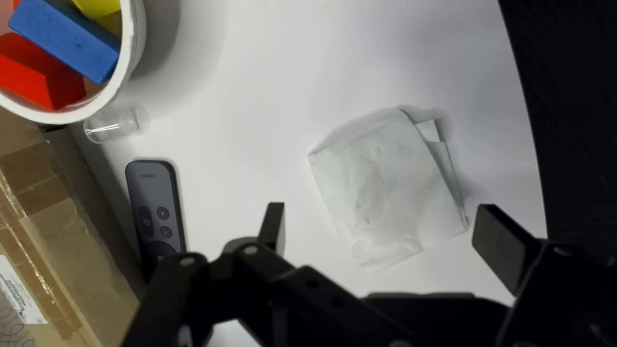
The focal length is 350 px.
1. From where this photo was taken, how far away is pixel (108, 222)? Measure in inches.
13.4 in
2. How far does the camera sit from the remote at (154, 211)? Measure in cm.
33.8 cm
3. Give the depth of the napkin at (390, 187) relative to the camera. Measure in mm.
268 mm
